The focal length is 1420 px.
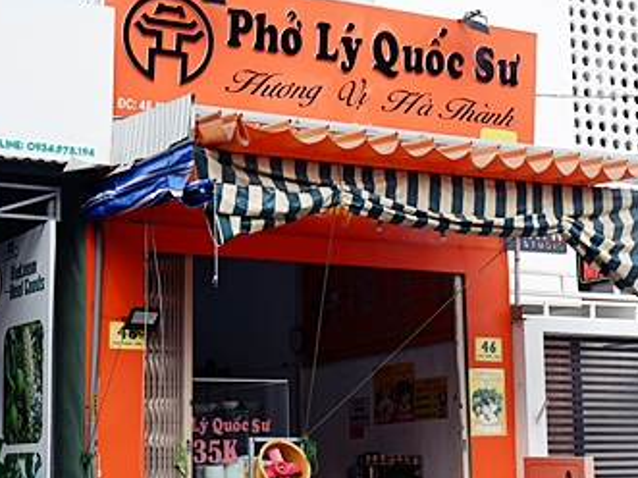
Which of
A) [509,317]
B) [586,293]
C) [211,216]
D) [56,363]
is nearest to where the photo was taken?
[211,216]

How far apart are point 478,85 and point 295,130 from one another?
165 inches

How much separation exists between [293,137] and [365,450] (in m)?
5.78

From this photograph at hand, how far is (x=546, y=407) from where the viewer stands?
516 inches

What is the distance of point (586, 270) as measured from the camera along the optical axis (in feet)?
53.8

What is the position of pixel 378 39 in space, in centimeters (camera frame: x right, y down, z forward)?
(54, -180, 1283)

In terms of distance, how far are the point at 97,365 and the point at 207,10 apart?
317 centimetres

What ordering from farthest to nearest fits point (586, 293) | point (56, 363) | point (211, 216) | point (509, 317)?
point (586, 293) > point (509, 317) > point (56, 363) > point (211, 216)

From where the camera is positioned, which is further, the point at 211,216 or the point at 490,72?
the point at 490,72

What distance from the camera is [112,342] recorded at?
1086 centimetres

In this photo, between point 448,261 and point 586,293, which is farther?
point 586,293

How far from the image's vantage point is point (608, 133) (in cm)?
1689

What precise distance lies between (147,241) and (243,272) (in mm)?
4762

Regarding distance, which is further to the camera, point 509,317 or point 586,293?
point 586,293

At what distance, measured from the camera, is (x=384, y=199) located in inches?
406

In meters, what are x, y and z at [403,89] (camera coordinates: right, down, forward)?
(0.77, -1.36, 12.95)

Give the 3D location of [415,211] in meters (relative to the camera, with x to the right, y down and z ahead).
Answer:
(0.71, -0.21, 10.46)

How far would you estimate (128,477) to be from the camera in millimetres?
10757

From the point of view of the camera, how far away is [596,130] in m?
16.8

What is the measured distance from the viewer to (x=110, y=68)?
1110 centimetres

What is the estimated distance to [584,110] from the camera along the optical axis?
1674cm

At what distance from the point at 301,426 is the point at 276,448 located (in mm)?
4767

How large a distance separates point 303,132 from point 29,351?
2.84 meters
